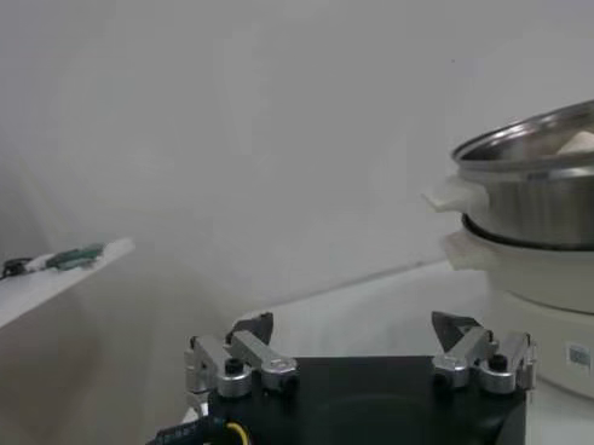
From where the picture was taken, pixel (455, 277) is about 63.2 cm away.
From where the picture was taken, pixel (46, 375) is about 90.3 cm away.
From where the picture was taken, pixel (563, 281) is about 29.3 cm away.
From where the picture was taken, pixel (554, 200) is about 27.8 cm away.
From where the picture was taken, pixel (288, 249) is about 75.2 cm away.
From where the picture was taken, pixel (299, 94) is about 67.7 cm away.
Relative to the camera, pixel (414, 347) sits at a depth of 48.2 cm.
